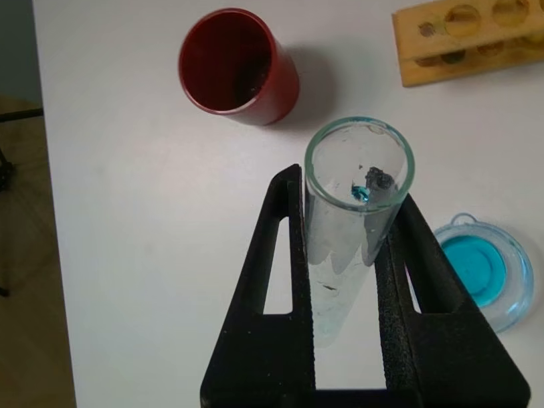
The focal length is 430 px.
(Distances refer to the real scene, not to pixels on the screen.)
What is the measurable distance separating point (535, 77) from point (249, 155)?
261mm

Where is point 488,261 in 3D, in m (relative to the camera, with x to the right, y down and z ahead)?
(0.181, 0.049, 0.350)

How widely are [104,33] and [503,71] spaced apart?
0.408 metres

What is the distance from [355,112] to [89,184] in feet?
0.985

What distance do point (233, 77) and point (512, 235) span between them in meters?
0.287

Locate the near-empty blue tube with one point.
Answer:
[348,227]

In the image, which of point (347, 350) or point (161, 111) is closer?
point (347, 350)

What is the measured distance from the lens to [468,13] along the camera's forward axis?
280mm

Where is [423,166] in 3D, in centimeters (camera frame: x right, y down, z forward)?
(13.3, -3.3, 37.1)

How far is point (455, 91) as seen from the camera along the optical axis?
0.362 m

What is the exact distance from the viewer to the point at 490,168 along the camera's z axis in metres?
0.353

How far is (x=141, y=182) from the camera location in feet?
1.527

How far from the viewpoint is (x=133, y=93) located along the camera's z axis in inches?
18.42

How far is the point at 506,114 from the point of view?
0.348 m

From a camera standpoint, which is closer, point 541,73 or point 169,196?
point 541,73

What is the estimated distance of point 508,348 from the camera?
0.352 metres

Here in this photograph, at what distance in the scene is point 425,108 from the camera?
370 mm
